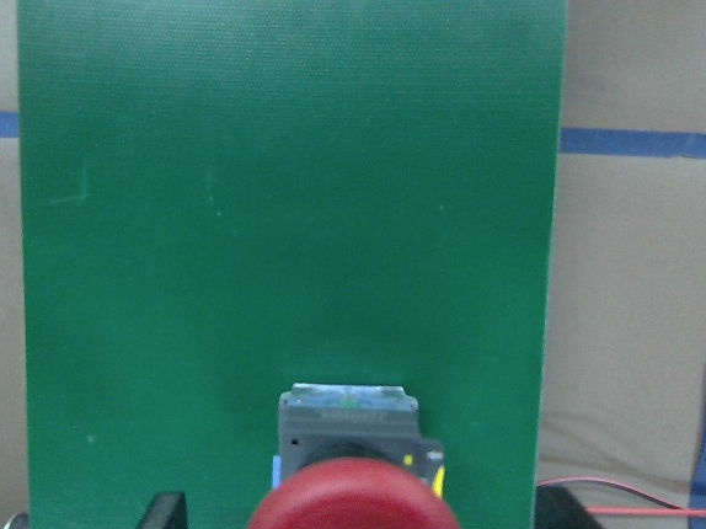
Fingertips to the red button, what's the distance? (Unit: cm) Roughly is fine. Write numbers in words. -> three centimetres
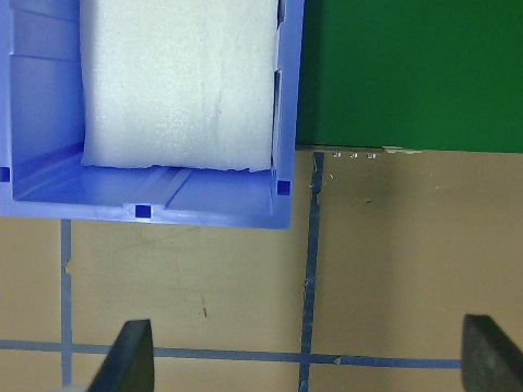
Fingertips to the green conveyor belt, what's the distance? (Unit: cm) Roughly is fine. Write numbers in words. -> thirty centimetres
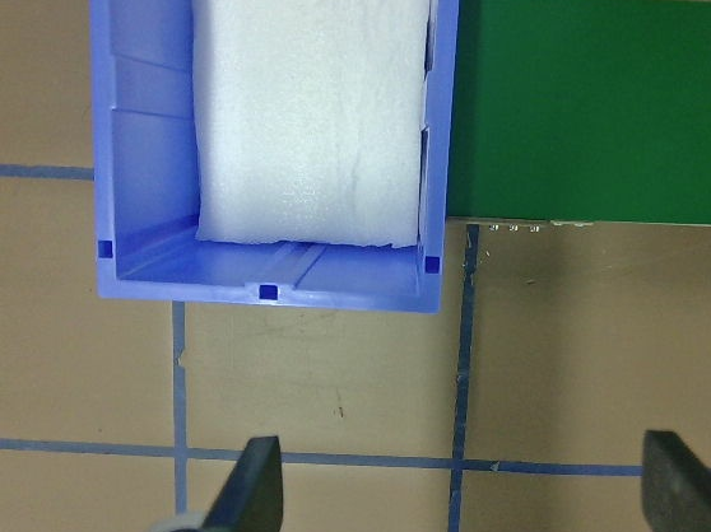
Fingertips to the green conveyor belt, what's the distance? (Unit: cm) Roughly is fine. Write numbers in words. -> thirty centimetres
